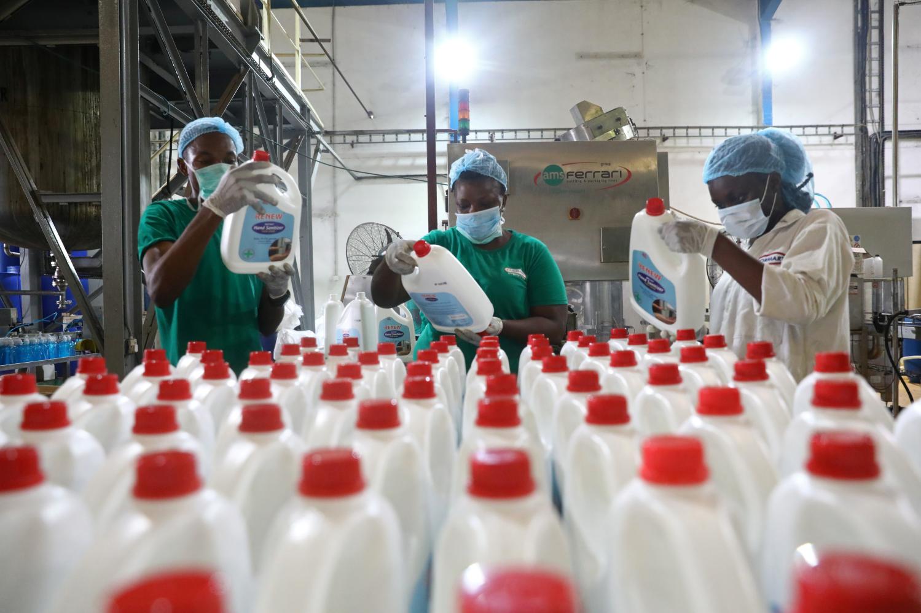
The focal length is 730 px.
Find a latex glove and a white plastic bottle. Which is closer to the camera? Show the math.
Latex glove: at (243, 189), depth ≈ 160.7 cm
White plastic bottle: at (598, 489), depth ≈ 81.4 cm
Compare the depths: 81.4 < 160.7
Answer: white plastic bottle
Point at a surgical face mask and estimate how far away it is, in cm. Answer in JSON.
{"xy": [747, 217], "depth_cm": 179.9}
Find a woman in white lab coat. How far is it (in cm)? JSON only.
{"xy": [775, 251], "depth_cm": 173.6}
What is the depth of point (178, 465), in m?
0.684
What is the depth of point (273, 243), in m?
1.711
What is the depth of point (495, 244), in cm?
209.2
